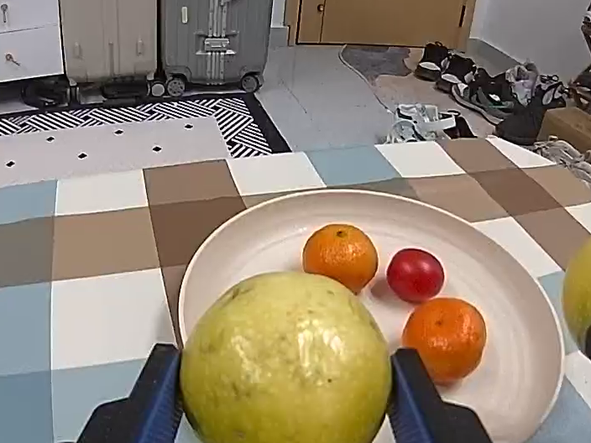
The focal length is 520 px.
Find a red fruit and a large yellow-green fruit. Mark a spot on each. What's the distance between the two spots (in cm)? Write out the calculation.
Red fruit: pixel (414, 271), depth ≈ 27.2 cm
Large yellow-green fruit: pixel (283, 373), depth ≈ 9.6 cm
Difference across the image ≈ 7.0 cm
Depth difference = 27.2 - 9.6 = 17.6 cm
Straight-line distance = √(difference across the image² + depth difference²) = √(7.0² + 17.6²) = 18.9 cm
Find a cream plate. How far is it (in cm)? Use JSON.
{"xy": [511, 388], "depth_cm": 23.6}
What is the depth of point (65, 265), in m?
0.289
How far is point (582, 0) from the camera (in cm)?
166.1
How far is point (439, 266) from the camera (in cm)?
27.7
